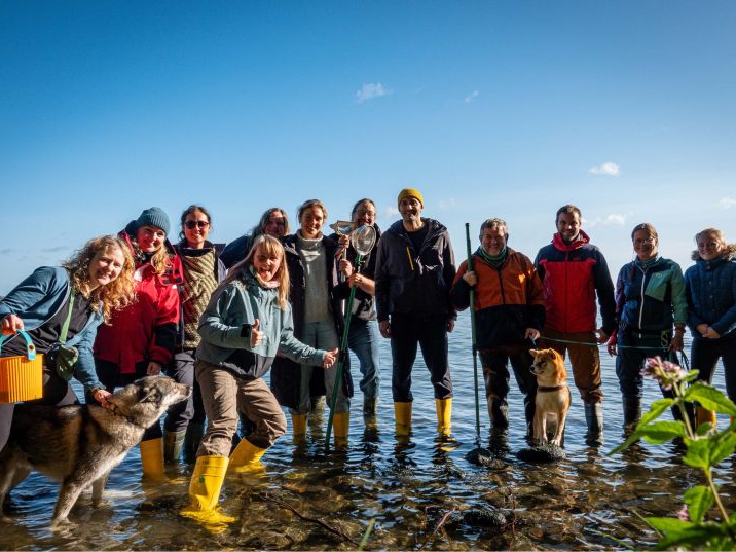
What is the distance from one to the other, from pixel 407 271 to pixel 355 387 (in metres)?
6.37

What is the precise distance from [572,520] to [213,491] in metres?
3.23

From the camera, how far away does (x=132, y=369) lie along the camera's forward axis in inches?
220

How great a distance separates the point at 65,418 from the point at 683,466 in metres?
6.54

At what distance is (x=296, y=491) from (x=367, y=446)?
5.91 feet

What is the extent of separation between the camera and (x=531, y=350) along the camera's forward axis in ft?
21.7

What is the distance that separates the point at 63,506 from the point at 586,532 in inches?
177

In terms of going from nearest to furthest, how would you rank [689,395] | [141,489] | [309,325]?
[689,395] → [141,489] → [309,325]

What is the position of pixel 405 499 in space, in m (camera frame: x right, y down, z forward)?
(0.37, 2.22, 5.18)

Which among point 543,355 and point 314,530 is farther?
point 543,355

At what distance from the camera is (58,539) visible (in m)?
4.39

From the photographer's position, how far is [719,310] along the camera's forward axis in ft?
23.0

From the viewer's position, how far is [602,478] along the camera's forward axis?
5694 mm

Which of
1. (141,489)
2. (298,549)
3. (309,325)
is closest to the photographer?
(298,549)

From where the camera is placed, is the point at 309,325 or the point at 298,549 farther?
the point at 309,325

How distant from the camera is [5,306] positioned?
4.09 metres

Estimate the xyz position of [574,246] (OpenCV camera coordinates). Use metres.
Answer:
(2.75, -0.40, 6.98)

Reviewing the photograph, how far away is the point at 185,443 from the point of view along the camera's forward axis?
666 cm

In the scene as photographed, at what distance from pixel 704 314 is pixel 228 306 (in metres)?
6.27

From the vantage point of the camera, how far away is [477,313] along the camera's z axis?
7.01 meters

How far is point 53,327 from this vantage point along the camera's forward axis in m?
4.52

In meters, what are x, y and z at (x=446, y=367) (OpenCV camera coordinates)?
(1.09, 1.27, 7.23)

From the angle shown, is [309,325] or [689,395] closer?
[689,395]
